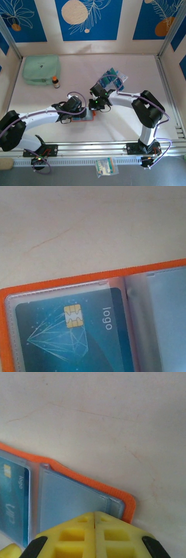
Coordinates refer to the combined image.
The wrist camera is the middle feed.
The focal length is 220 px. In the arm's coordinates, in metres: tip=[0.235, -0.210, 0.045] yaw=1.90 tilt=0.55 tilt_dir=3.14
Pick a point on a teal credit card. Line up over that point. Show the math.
Teal credit card: at (74, 362)
Where the gripper would land: (80, 358)
Gap right in the picture ≈ -0.004 m
Gap up in the picture ≈ -0.002 m
Picture right, in the arm's axes = (cos(yaw), sin(yaw)) = (cos(1.90), sin(1.90)) = (-0.323, 0.946)
Picture up, in the arm's axes = (-sin(yaw), cos(yaw)) = (-0.946, -0.323)
Move = gap right × picture right + gap up × picture up = -0.004 × (-0.323, 0.946) + (-0.002) × (-0.946, -0.323) = (0.003, -0.003) m
Target = tip + move = (0.235, -0.210) + (0.003, -0.003) = (0.238, -0.213) m
Length of the move = √(0.003² + (-0.003)²) = 0.004 m
Lined up already (within 0.02 m)? 0.004 < 0.02, so yes
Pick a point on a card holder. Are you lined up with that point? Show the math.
Card holder: at (2, 340)
Where the gripper would land: (80, 358)
Gap right in the picture ≈ -0.041 m
Gap up in the picture ≈ 0.011 m
Picture right, in the arm's axes = (cos(yaw), sin(yaw)) = (cos(1.90), sin(1.90)) = (-0.323, 0.946)
Picture up, in the arm's axes = (-sin(yaw), cos(yaw)) = (-0.946, -0.323)
Move = gap right × picture right + gap up × picture up = -0.041 × (-0.323, 0.946) + 0.011 × (-0.946, -0.323) = (0.003, -0.042) m
Target = tip + move = (0.235, -0.210) + (0.003, -0.042) = (0.238, -0.252) m
Length of the move = √(0.003² + (-0.042)²) = 0.042 m
Lined up (within 0.02 m)? 0.042 ≥ 0.02, so no
